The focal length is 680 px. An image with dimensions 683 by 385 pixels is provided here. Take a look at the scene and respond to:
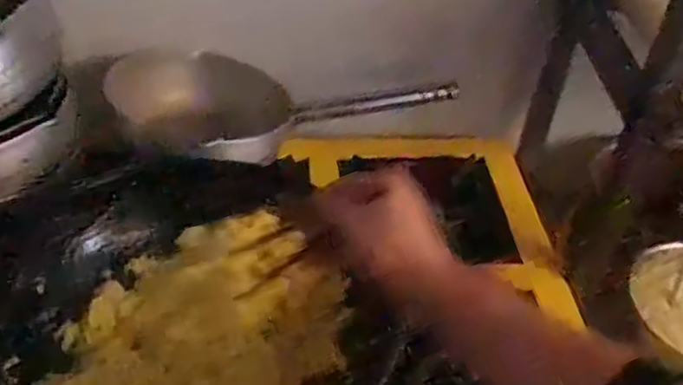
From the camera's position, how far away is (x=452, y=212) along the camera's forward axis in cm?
83.2

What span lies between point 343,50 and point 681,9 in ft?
1.488

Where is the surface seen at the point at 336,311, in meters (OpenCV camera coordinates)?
(-0.004, 0.100, 0.573)

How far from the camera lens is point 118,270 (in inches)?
23.94

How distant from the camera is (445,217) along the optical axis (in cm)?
83.1

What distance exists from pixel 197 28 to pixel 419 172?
1.163 ft

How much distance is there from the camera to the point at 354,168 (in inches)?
32.27

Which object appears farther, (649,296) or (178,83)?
(178,83)

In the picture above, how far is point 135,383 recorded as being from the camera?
522 millimetres

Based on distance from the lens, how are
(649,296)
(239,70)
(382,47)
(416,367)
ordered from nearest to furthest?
(416,367), (649,296), (239,70), (382,47)

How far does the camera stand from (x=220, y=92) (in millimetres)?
814

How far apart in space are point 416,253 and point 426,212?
0.051 meters

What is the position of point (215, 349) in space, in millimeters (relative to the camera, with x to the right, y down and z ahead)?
(-102, 127, 552)

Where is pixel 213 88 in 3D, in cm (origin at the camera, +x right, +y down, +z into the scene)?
(-15.4, -12.5, 81.8)

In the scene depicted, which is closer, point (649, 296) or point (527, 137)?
point (649, 296)

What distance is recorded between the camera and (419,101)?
31.75 inches

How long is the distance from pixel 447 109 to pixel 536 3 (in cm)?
16.4

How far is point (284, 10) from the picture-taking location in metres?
0.888

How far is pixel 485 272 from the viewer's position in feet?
2.338

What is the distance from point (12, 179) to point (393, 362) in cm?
36.2

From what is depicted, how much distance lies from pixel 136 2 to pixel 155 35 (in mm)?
48

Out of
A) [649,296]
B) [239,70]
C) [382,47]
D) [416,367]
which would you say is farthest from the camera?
[382,47]
